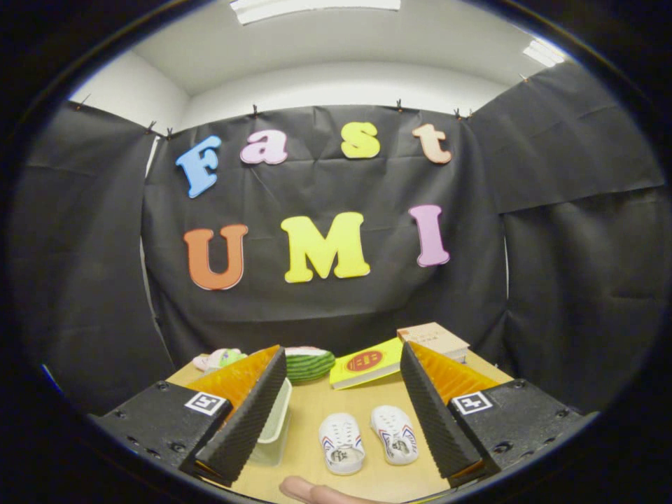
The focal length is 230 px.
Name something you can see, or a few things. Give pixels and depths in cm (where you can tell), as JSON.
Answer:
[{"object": "yellow book", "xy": [367, 363], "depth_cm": 65.6}, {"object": "brown-edged box", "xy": [435, 339], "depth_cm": 69.1}, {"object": "pink-green toy", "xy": [219, 359], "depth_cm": 61.8}, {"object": "green striped toy", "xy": [309, 363], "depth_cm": 63.2}, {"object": "translucent storage box", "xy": [274, 425]}]

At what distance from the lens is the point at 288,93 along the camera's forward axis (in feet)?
3.47

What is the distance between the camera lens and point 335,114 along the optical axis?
0.99 m

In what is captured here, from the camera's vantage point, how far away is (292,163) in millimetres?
969

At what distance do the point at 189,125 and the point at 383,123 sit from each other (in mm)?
1281

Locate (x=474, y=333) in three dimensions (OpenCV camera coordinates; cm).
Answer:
(70.1, 47.7, 91.8)

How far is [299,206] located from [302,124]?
0.53 metres

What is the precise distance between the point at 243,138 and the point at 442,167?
1036mm

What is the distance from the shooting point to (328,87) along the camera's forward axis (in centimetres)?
106.1

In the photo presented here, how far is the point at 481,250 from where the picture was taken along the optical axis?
0.93 m

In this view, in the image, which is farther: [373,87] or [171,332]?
[373,87]

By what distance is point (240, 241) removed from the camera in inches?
36.47

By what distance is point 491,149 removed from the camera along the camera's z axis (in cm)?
85.0

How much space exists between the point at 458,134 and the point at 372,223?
2.633 feet

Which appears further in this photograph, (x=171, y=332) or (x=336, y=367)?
(x=171, y=332)

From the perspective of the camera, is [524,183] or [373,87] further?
[373,87]

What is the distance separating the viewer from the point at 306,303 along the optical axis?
91.9 centimetres

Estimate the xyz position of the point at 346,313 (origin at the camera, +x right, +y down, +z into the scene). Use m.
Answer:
(0.041, 0.295, 0.917)
